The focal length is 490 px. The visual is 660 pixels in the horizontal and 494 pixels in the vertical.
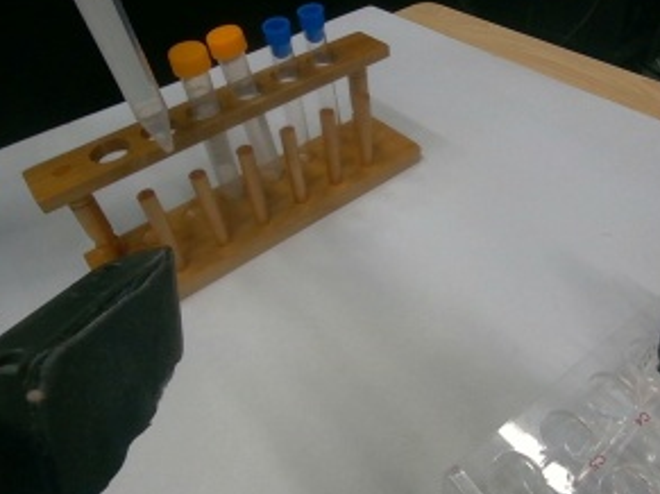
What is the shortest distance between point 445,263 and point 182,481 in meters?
0.187

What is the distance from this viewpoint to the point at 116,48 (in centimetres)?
21.4

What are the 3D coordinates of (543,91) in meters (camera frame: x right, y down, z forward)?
(0.194, -0.142, 0.431)

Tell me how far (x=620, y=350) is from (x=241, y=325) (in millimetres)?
199

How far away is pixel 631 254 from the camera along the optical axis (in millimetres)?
293

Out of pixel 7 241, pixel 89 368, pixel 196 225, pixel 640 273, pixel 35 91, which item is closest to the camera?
pixel 89 368

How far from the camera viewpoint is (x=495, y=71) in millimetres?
466

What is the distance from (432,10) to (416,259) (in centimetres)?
45.6

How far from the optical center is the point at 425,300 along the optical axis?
0.954ft

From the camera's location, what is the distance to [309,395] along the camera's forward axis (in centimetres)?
25.9

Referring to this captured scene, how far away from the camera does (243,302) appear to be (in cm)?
30.7

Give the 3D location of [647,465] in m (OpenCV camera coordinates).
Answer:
(0.102, 0.071, 0.151)

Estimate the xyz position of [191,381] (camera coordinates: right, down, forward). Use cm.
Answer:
(-7.4, 7.3, 27.3)

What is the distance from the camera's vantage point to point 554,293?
282mm

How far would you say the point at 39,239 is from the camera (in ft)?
1.216

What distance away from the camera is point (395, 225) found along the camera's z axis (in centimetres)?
33.7

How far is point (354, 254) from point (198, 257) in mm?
99

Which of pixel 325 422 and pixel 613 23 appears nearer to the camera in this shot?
pixel 325 422

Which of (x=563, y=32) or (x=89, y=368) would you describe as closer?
(x=89, y=368)

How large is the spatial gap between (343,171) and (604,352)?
0.226 metres

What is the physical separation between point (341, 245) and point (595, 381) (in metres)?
0.188

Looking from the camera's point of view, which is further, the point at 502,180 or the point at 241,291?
the point at 502,180

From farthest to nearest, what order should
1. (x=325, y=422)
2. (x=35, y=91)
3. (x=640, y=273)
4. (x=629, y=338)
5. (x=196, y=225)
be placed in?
1. (x=35, y=91)
2. (x=196, y=225)
3. (x=640, y=273)
4. (x=325, y=422)
5. (x=629, y=338)
